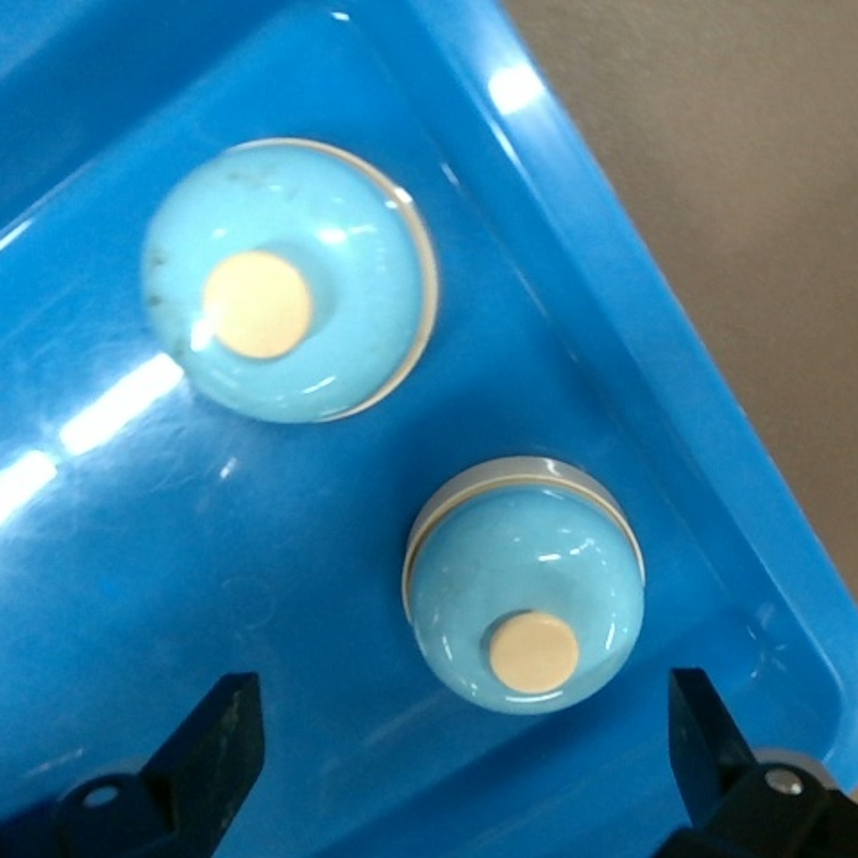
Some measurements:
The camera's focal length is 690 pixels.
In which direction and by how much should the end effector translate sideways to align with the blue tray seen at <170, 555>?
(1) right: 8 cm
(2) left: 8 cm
(2) left: 8 cm
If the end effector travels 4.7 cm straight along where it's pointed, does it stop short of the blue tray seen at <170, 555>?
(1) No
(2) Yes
(1) No
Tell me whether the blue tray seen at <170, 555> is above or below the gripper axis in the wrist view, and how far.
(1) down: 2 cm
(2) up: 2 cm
(2) up: 2 cm
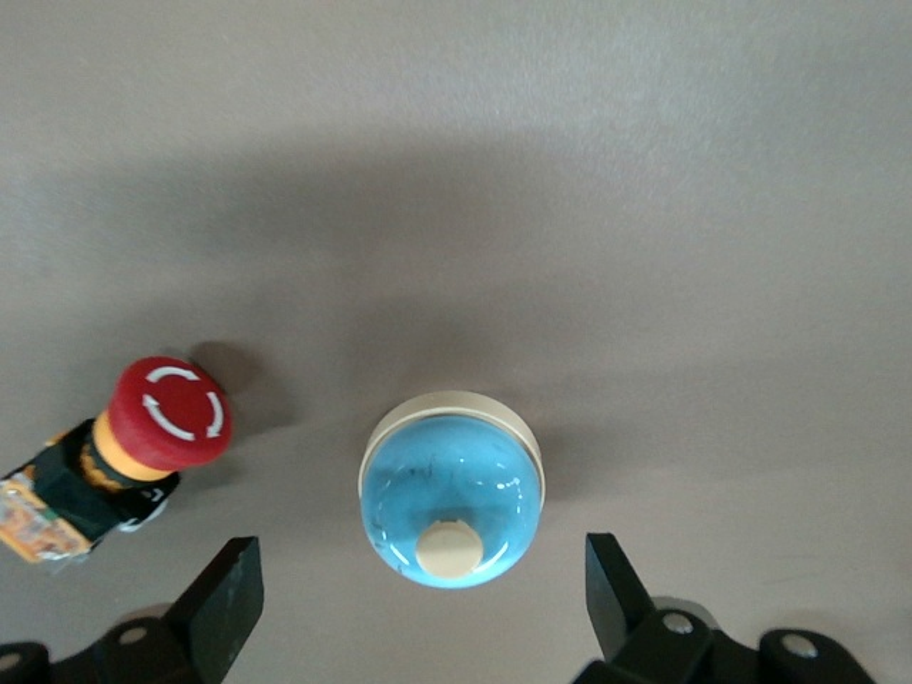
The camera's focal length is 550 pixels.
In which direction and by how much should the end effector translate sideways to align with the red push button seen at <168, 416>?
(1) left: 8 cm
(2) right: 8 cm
(1) left: 8 cm
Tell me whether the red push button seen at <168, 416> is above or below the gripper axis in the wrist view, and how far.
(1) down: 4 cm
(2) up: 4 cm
(2) up: 4 cm
